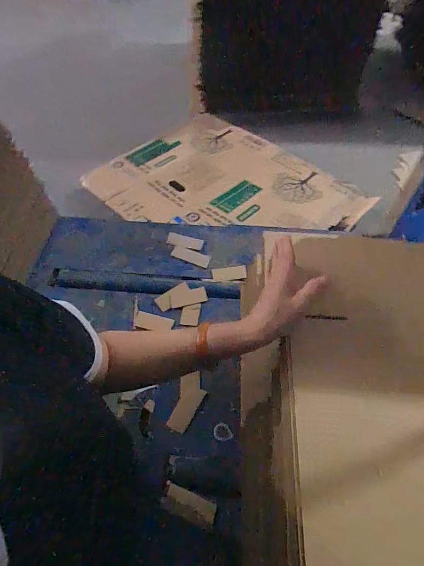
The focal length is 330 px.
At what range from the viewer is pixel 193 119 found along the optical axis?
168.6 centimetres

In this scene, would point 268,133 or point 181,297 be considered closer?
point 181,297

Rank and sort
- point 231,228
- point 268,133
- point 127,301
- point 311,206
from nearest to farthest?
point 127,301, point 231,228, point 311,206, point 268,133

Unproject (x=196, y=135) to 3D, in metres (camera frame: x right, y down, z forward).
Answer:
(-0.082, -0.764, 1.724)

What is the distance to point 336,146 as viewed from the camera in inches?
74.07

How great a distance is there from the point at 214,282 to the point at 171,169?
3.977 feet

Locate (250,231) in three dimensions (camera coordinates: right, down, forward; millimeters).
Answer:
(90, -121, 792)

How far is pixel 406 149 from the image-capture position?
1.660 meters

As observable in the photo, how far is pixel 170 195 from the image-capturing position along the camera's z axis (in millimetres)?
1658

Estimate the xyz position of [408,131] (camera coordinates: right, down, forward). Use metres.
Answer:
(0.940, -0.722, 1.596)

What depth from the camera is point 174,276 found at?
2.426 ft

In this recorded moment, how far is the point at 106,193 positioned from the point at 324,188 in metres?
1.074

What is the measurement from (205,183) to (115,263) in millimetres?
1140

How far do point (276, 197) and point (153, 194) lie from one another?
624 millimetres

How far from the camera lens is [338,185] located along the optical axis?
5.368 feet

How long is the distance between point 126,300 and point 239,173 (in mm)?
1260

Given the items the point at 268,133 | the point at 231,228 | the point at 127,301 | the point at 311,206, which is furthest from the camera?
the point at 268,133

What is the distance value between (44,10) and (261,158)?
3.491 feet

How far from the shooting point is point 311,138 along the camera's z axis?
1.800m

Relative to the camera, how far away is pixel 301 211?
1.684 metres

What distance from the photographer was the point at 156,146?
171.7cm

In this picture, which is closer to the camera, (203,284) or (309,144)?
(203,284)

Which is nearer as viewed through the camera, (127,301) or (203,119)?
(127,301)
